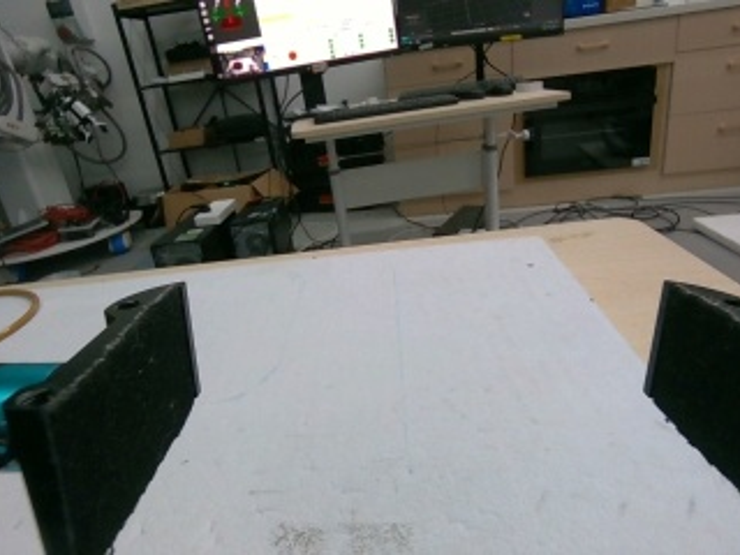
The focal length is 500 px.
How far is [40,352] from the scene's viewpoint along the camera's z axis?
34.8 cm

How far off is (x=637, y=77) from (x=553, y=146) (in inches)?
19.39

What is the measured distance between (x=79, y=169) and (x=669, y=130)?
3594mm

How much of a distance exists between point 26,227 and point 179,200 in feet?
2.776

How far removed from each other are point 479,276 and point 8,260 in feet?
9.569

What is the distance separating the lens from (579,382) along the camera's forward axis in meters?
0.243

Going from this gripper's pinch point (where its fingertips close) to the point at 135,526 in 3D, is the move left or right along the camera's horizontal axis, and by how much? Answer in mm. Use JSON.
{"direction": "left", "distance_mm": 101}

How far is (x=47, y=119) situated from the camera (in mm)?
2694

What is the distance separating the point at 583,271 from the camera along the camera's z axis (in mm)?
398

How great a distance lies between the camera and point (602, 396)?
232 mm

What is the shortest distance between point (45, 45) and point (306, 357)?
3.605 metres

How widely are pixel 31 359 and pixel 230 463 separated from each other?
0.207 metres

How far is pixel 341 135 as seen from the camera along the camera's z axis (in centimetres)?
141.9

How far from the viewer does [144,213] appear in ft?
10.526

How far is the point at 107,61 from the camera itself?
322.1 cm

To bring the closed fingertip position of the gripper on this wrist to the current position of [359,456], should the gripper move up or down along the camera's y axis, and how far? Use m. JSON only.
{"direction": "down", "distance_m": 0.069}

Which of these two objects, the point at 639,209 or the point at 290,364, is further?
the point at 639,209

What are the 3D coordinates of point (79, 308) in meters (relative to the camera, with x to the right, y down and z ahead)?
(-0.241, 0.026, 0.413)

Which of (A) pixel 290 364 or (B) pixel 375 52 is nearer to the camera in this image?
(A) pixel 290 364

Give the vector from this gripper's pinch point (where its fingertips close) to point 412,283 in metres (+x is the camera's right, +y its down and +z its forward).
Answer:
(0.024, -0.004, 0.263)

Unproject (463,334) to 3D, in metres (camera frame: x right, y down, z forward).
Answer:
(0.056, 0.034, 0.299)

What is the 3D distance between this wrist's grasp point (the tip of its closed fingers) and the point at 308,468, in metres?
0.130

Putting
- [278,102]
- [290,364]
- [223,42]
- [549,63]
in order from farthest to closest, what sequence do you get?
[278,102] > [549,63] > [223,42] > [290,364]

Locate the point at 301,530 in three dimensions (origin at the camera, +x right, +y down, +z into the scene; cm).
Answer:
(-2.5, 9.4, 18.5)

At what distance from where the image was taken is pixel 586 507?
0.586 feet

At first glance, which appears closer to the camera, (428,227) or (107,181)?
(428,227)

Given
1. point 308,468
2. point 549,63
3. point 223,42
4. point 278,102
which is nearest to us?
point 308,468
